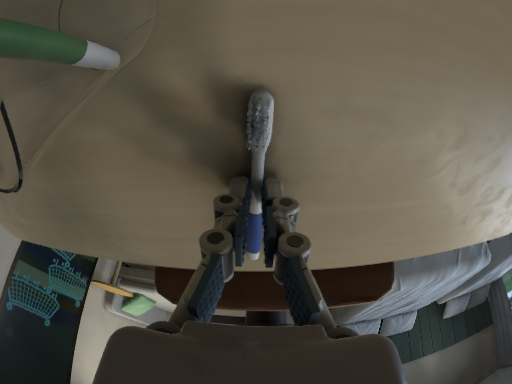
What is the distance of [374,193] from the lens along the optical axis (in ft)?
0.53

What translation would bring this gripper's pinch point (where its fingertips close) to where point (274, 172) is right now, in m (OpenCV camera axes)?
(0.013, -0.022, 0.008)

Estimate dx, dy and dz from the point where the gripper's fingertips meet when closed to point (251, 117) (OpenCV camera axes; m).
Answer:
(-0.002, -0.046, -0.032)

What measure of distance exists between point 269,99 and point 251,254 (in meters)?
0.17

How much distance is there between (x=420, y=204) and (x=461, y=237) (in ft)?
0.57

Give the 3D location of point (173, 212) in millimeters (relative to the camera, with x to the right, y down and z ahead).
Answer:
(-75, 19, 190)

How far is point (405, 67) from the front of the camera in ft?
0.28

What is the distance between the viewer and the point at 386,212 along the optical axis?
18.0 centimetres

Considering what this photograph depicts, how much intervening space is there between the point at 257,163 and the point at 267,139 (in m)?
0.02

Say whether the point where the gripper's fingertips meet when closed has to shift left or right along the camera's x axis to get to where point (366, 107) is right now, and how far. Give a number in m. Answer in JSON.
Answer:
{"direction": "right", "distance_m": 0.061}

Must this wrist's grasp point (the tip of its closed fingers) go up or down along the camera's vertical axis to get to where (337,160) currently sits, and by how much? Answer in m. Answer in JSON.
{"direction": "up", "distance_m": 0.029}

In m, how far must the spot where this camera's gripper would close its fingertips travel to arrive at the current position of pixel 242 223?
0.04

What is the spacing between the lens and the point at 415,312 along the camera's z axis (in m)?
2.67

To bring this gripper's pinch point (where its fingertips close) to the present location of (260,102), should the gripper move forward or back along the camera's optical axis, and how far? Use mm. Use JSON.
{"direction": "back", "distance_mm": 42}

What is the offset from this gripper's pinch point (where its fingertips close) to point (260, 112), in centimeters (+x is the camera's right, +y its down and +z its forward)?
(0.2, -4.6, -4.1)

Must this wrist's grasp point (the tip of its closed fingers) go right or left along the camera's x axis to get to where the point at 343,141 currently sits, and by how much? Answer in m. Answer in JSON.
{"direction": "right", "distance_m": 0.053}

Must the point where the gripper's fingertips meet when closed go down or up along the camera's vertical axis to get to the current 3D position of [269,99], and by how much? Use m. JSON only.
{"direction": "up", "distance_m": 0.053}

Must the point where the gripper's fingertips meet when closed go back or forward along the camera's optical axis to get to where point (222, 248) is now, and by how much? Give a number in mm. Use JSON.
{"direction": "back", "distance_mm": 51}

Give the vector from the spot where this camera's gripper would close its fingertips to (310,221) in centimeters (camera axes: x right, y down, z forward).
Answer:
(4.9, 1.8, 5.3)

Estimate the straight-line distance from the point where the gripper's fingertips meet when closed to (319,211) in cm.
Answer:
6.8
